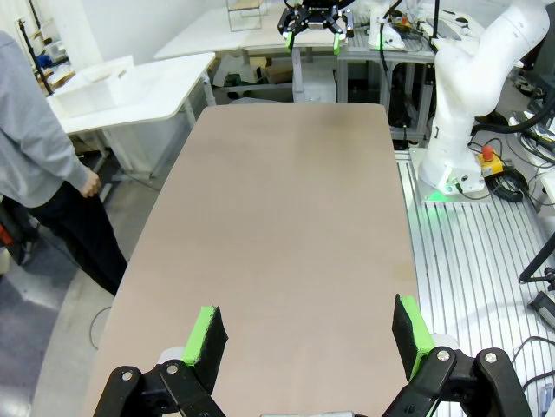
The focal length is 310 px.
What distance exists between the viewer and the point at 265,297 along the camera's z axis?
56.5cm

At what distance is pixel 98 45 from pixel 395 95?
2165 mm

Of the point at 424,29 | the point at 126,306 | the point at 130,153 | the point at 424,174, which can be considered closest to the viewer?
the point at 126,306

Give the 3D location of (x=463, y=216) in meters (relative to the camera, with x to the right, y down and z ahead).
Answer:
(0.524, 0.005, 0.791)

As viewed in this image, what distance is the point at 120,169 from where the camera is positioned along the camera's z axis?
2350mm

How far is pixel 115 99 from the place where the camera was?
118.0cm

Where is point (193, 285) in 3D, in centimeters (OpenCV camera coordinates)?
(-16.8, 13.8, 59.5)

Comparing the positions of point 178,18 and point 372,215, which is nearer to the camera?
point 372,215

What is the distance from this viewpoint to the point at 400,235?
619 mm

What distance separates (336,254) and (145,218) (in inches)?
66.47

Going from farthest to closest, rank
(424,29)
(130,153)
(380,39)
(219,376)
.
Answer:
1. (130,153)
2. (424,29)
3. (380,39)
4. (219,376)

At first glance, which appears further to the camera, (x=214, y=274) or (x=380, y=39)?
(x=380, y=39)

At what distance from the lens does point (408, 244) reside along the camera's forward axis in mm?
603

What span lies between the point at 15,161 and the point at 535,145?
1.65 metres

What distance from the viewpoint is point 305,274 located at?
0.59m

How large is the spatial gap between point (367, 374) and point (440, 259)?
40.6 cm

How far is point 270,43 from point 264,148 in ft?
3.79

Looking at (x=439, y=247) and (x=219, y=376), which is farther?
(x=439, y=247)

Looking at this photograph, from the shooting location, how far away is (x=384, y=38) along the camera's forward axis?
160.8 cm

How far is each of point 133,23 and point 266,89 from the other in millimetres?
1282

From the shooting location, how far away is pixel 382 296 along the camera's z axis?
1.767 feet

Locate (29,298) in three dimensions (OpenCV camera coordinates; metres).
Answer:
(-1.715, 0.570, 1.620)

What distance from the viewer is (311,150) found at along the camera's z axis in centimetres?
82.5
